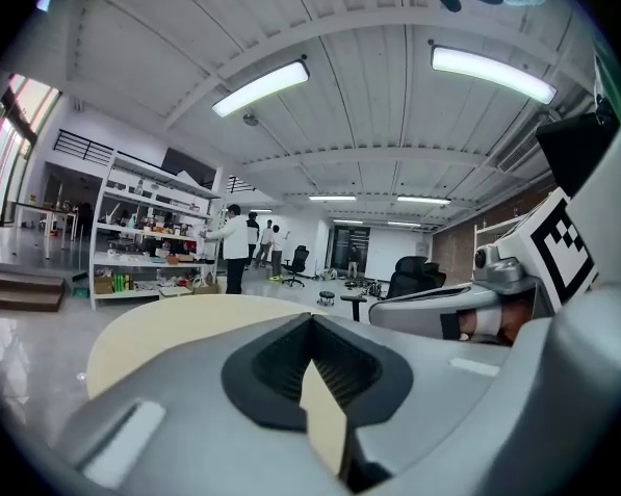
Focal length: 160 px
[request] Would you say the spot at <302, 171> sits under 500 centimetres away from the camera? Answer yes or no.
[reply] Yes
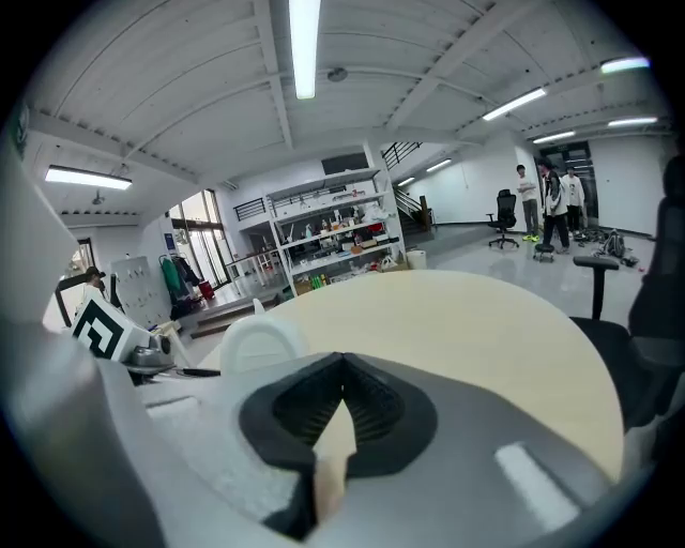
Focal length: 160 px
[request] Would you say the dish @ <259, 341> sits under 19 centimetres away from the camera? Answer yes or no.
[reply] Yes
